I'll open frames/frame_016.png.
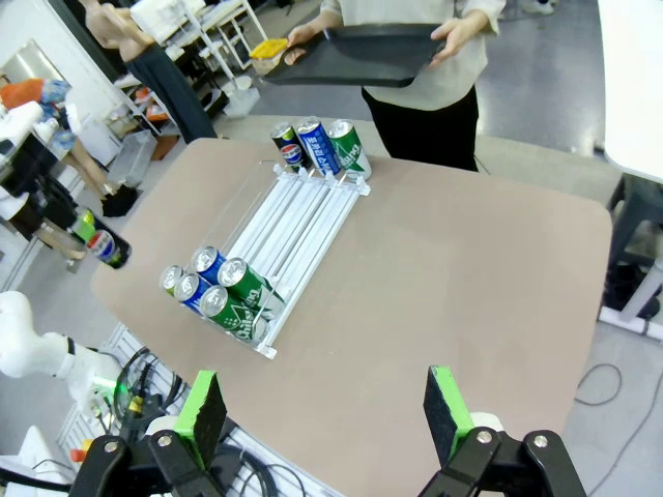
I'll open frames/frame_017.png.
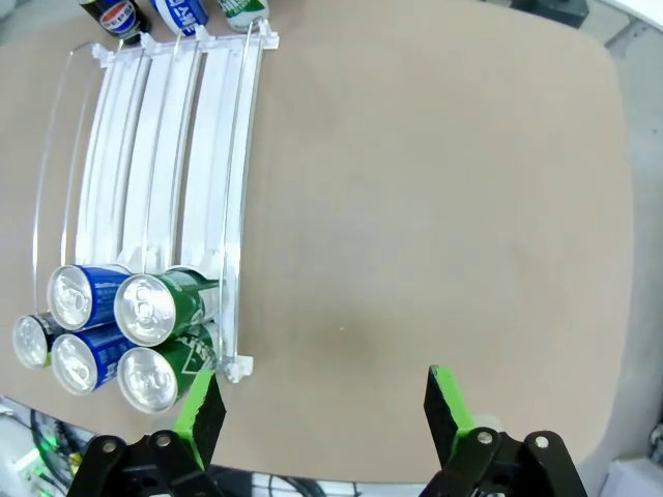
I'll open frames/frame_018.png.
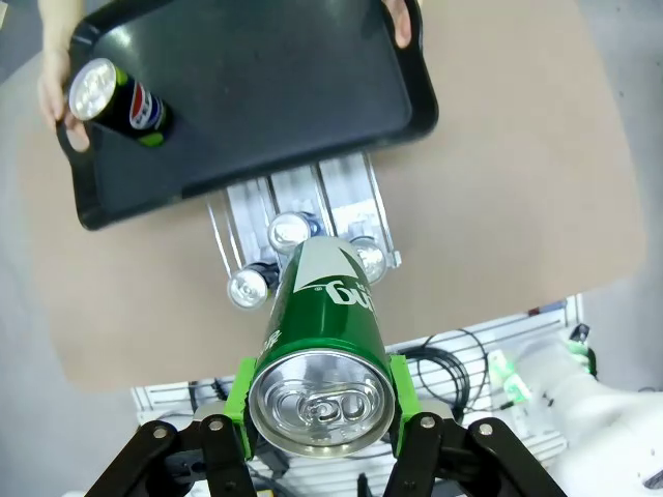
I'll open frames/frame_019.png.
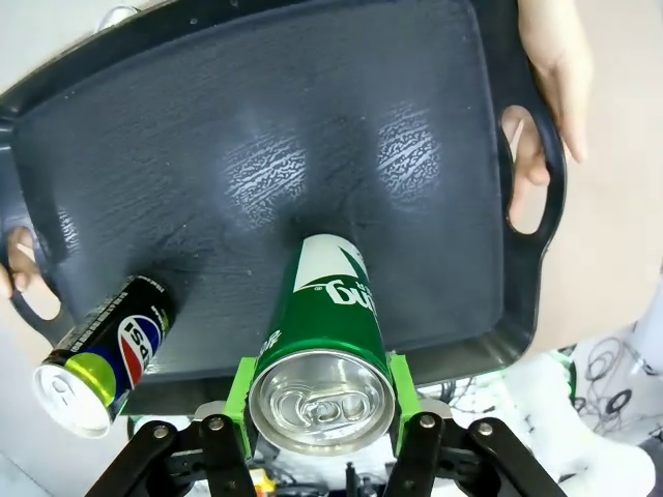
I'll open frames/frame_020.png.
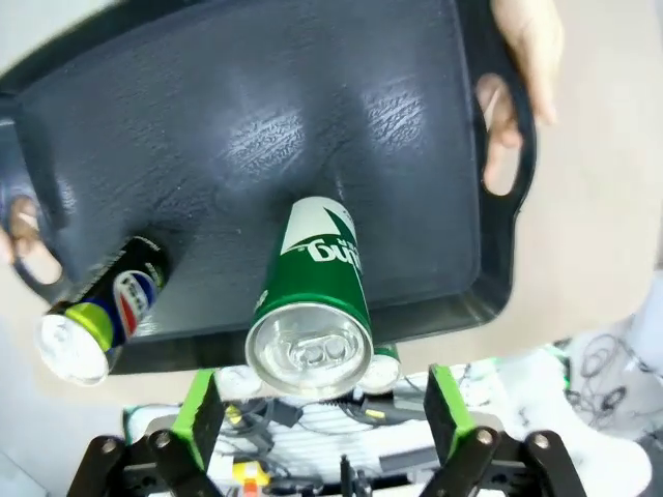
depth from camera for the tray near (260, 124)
0.32 meters
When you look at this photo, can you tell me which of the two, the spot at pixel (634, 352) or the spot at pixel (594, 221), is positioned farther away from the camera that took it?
The spot at pixel (634, 352)
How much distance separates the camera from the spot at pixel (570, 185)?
0.42 meters
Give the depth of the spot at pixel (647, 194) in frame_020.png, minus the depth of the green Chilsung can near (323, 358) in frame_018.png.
0.31 meters
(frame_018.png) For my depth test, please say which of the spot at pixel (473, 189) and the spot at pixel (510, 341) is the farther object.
The spot at pixel (510, 341)
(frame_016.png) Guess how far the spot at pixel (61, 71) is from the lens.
2.88 meters
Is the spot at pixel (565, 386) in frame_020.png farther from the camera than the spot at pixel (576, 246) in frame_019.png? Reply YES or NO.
YES
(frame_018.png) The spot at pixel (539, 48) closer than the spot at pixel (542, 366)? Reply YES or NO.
YES
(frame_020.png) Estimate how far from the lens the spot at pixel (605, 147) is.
0.40 meters
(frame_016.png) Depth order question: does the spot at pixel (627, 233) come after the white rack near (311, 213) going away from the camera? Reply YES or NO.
YES
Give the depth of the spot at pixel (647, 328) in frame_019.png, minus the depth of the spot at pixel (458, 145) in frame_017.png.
1.15 meters
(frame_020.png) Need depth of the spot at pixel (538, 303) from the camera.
0.50 meters
